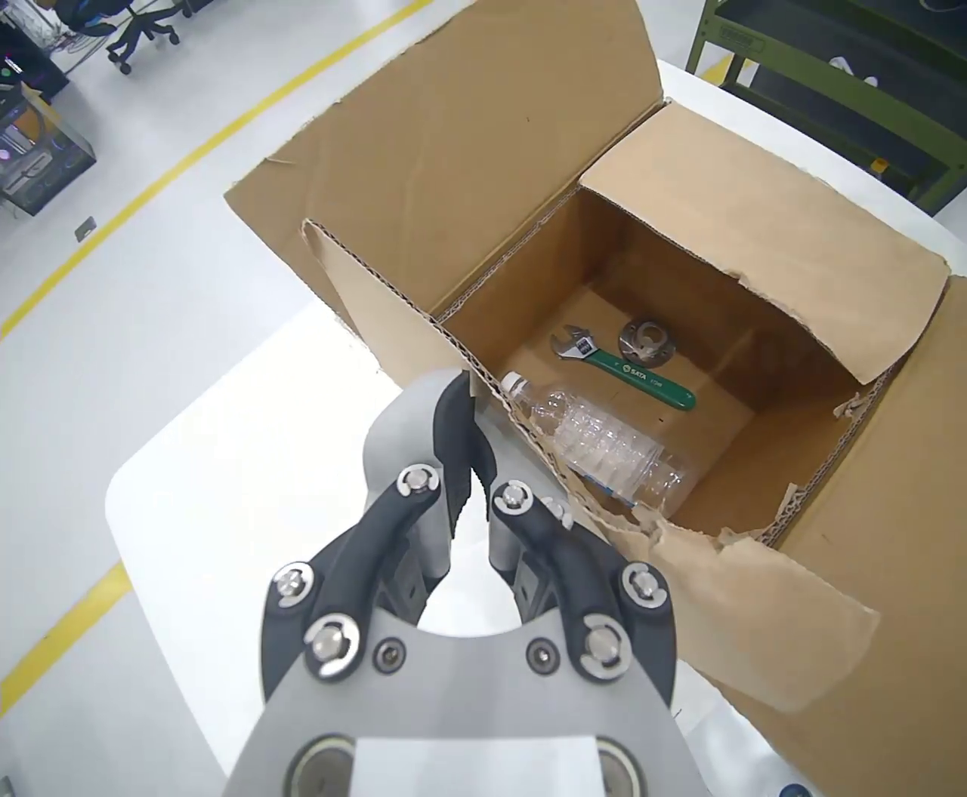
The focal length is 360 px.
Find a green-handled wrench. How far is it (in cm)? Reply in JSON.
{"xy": [579, 347], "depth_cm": 38.1}
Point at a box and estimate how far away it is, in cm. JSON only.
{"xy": [515, 181], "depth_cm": 23.8}
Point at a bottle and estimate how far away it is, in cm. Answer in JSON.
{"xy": [613, 455], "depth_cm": 31.7}
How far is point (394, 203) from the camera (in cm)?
20.8
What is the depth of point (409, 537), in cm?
8.7
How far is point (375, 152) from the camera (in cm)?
19.3
